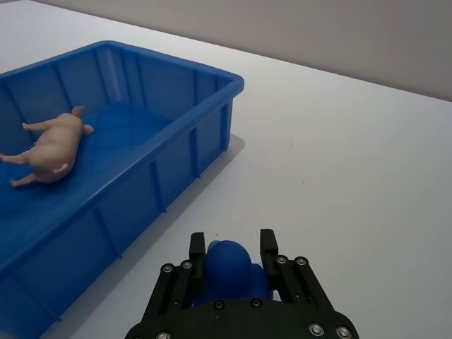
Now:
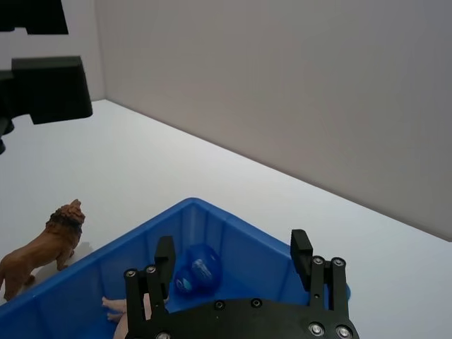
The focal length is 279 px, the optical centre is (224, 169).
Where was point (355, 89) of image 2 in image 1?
out of view
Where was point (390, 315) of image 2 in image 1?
[301, 126]
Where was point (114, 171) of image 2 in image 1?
[40, 56]
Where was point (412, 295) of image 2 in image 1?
[322, 113]
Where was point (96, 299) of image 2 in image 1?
[16, 125]
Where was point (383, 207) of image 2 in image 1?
[310, 58]
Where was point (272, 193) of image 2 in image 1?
[205, 58]
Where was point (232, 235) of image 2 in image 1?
[146, 65]
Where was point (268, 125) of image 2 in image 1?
out of view
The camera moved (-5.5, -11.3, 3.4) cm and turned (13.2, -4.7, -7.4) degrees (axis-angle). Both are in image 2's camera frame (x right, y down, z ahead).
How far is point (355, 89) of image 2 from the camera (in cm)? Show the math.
In image 1: out of view, so can't triangulate
Depth by eye ≈ 39.7 cm
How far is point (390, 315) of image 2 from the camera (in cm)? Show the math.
In image 1: (301, 126)
Lens distortion: small
With the camera's turn undone = (301, 126) rotated by (-13.2, 4.7, 7.4) degrees = (327, 202)
Shift in y = 202 − 315 = -113 px
Pixels from centre = 202 − 169 = 33 px
Depth = (focal length × move down − pixels from centre × move ahead) / shift = (279 × (-11.3) − 33 × 3.4) / (-113) = (-3152.7 − 112.2) / (-113) = -3264.9 / (-113) = 28.9 cm
